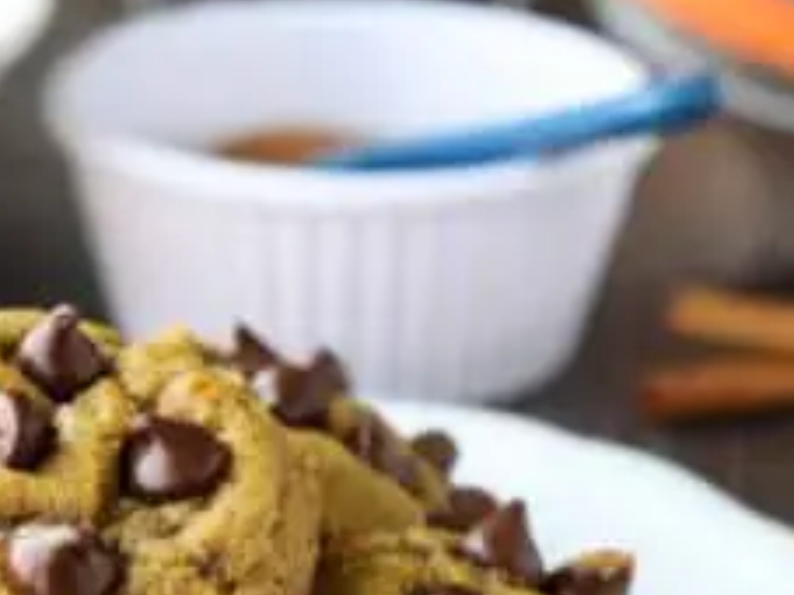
Work out how far the small white ramekin located at 348,232 is from the camera's viewpoint. Answer in inches.
Answer: 26
